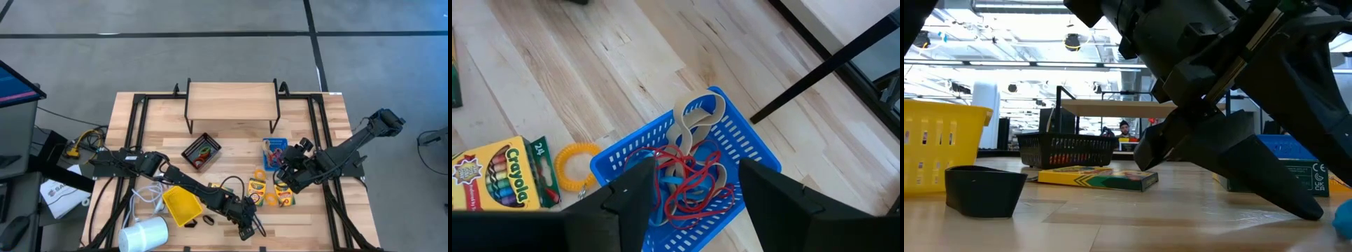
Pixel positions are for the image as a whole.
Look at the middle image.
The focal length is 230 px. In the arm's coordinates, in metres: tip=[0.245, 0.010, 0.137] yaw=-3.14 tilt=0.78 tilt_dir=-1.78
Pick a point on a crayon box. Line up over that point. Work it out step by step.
Crayon box: at (498, 174)
Where the gripper would land: (659, 195)
Gap right in the picture ≈ -0.144 m
Gap up in the picture ≈ 0.011 m
Picture right, in the arm's axes = (cos(yaw), sin(yaw)) = (cos(-3.14), sin(-3.14)) = (-1.000, -0.002)
Picture up, in the arm's axes = (-sin(yaw), cos(yaw)) = (0.002, -1.000)
Move = gap right · picture right + gap up · picture up = -0.144 · (-1.000, -0.002) + 0.011 · (0.002, -1.000) = (0.144, -0.011) m
Goal = tip + move = (0.245, 0.010) + (0.144, -0.011) = (0.389, -0.001) m
Distance to move = √(0.144² + (-0.011)²) = 0.144 m
Already lined up (within 0.02 m)? 0.144 ≥ 0.02, so no
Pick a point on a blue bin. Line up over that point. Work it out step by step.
Blue bin: at (742, 151)
Where the gripper would land: (659, 195)
Gap right in the picture ≈ 0.091 m
Gap up in the picture ≈ 0.048 m
Picture right, in the arm's axes = (cos(yaw), sin(yaw)) = (cos(-3.14), sin(-3.14)) = (-1.000, -0.002)
Picture up, in the arm's axes = (-sin(yaw), cos(yaw)) = (0.002, -1.000)
Move = gap right · picture right + gap up · picture up = 0.091 · (-1.000, -0.002) + 0.048 · (0.002, -1.000) = (-0.091, -0.048) m
Goal = tip + move = (0.245, 0.010) + (-0.091, -0.048) = (0.154, -0.038) m
Distance to move = √((-0.091)² + (-0.048)²) = 0.103 m
Already lined up (within 0.02 m)? 0.103 ≥ 0.02, so no
